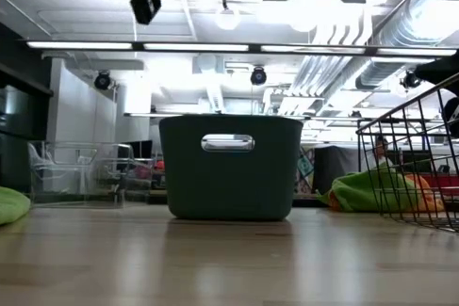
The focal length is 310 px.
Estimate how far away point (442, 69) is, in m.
0.368
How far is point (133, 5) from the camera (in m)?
0.431
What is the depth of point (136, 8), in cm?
43.4
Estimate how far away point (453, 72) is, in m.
0.363
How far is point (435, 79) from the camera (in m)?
0.377
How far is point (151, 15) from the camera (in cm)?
46.1
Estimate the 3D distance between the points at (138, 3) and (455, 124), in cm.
47.9
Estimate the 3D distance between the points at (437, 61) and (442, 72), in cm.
1.9
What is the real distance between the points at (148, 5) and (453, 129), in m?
0.478
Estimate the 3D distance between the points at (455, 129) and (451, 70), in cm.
11.2
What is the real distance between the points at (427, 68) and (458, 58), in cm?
3.8
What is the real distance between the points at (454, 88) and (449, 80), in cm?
1.3
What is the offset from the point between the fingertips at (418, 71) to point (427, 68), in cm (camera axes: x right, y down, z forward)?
0.7, -0.1, -0.7
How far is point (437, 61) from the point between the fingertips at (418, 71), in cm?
2.4
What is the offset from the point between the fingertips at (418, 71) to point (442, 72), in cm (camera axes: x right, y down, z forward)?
2.0, 0.6, -1.6
